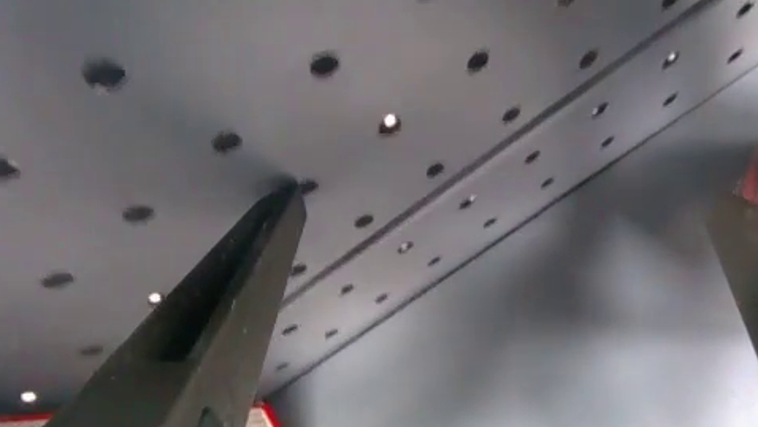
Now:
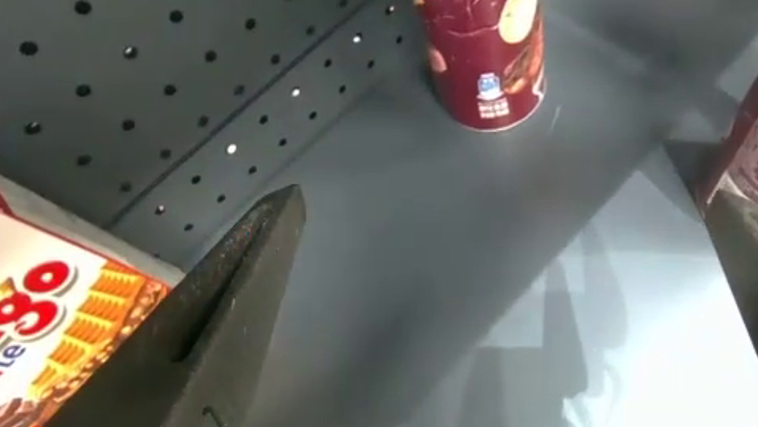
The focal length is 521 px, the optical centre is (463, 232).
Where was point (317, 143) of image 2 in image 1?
[491, 260]
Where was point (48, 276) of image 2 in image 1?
out of view
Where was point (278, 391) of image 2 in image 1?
out of view
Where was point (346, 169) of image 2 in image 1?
[530, 324]
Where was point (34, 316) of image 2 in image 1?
out of view
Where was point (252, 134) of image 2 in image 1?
[385, 264]
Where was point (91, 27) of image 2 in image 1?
[33, 195]
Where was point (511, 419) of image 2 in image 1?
out of view
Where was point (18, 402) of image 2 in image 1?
out of view
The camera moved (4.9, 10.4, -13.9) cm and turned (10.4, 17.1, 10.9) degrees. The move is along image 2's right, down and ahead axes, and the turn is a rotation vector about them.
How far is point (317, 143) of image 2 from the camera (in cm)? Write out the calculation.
Same point in image 1: (491, 260)
Lens distortion: small
Corrected for the turn = (491, 260) rotated by (-10.4, -17.1, -10.9) degrees = (347, 368)
Parallax in y = 368 - 143 = 225 px
Pixels from centre = 368 - 232 = 136 px
Depth = (focal length * move down - pixels from centre * move ahead) / parallax = (521 * 10.4 - 136 * (-13.9)) / 225 = (5418.4 - (-1890.4)) / 225 = 7308.8 / 225 = 32.5 cm
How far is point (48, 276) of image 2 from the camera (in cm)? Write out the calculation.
Same point in image 1: out of view, so can't triangulate
Estimated depth: about 19.2 cm
